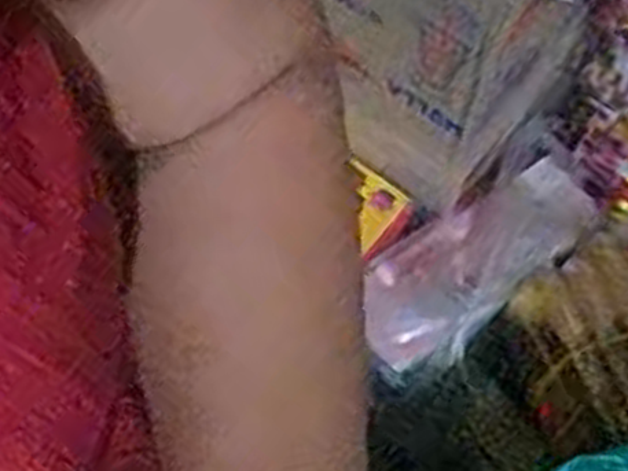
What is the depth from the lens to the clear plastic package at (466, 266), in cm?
58.6
